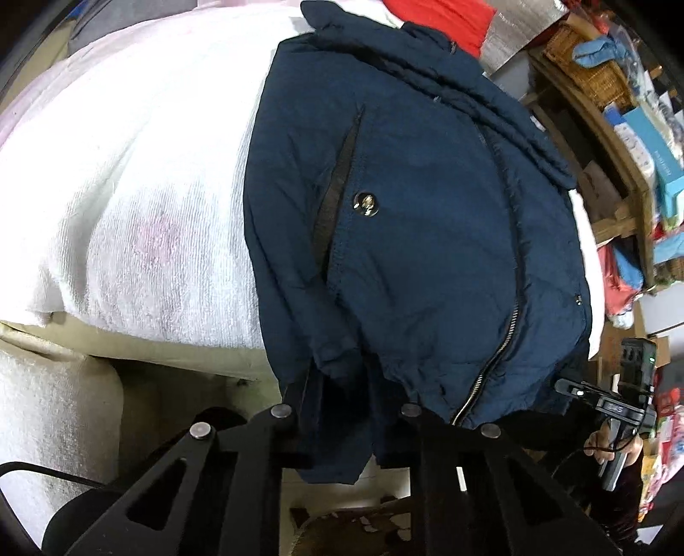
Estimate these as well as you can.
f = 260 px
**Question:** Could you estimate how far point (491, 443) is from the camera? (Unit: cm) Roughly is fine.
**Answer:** Point (491, 443) sits about 5 centimeters away.

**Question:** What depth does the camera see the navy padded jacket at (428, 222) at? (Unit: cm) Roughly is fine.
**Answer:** Approximately 14 centimeters.

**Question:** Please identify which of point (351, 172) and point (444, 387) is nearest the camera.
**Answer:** Should be point (351, 172).

